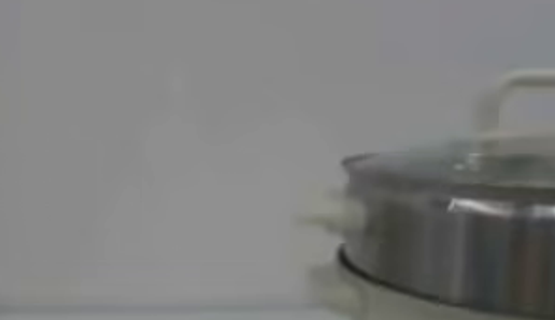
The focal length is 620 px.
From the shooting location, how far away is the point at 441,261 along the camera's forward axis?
0.378 meters

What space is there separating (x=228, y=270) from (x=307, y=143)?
7.46 inches

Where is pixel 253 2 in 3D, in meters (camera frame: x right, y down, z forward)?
(-0.032, -0.181, 0.746)

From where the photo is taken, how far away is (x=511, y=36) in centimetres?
78.2

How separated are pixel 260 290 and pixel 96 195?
0.245 meters

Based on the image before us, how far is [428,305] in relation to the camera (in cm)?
38.3

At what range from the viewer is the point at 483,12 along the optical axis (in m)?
0.775

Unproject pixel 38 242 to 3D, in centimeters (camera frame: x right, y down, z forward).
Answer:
(-31.0, 10.5, 76.0)

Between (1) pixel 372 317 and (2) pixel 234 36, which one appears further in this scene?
(2) pixel 234 36

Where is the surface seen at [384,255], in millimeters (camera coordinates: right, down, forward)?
(68, 63, 409)

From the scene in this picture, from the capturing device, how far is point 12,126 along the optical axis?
0.739 m

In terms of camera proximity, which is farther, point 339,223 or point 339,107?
point 339,107

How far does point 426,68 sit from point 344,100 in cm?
10.3

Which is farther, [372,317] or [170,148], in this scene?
[170,148]

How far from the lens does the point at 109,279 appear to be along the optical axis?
0.773 m

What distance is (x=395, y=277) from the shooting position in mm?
404

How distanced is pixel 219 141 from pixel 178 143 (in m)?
0.051

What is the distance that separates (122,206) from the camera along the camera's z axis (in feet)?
2.504

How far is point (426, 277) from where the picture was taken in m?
0.386

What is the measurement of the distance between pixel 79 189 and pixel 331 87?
337mm

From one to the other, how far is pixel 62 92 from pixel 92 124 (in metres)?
0.052
